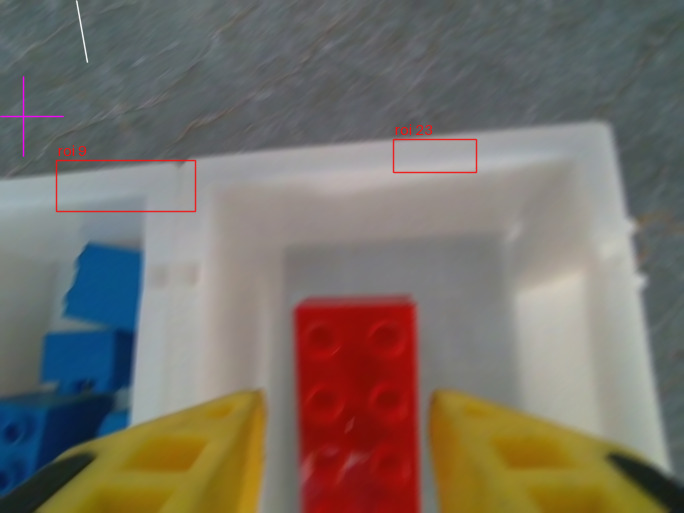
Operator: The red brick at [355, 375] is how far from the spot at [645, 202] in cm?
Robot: ~15.8cm.
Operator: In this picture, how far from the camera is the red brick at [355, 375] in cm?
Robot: ~10.1cm.
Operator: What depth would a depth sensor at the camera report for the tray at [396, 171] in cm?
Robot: ~11.6cm.
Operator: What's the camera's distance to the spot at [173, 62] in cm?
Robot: ~23.1cm.
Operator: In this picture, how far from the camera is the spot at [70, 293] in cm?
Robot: ~17.2cm.
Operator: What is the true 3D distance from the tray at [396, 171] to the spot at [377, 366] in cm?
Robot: ~5.2cm.
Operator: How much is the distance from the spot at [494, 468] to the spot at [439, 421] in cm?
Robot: ~2.5cm.
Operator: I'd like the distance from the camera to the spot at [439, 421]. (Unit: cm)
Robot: ~8.5cm.
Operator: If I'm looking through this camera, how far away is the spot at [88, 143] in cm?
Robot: ~22.9cm.
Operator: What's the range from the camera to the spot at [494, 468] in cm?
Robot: ~6.0cm.
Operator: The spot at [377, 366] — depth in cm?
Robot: ~10.0cm.
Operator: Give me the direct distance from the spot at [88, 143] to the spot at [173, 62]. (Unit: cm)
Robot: ~6.5cm.
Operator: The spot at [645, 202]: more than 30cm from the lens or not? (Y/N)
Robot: N.
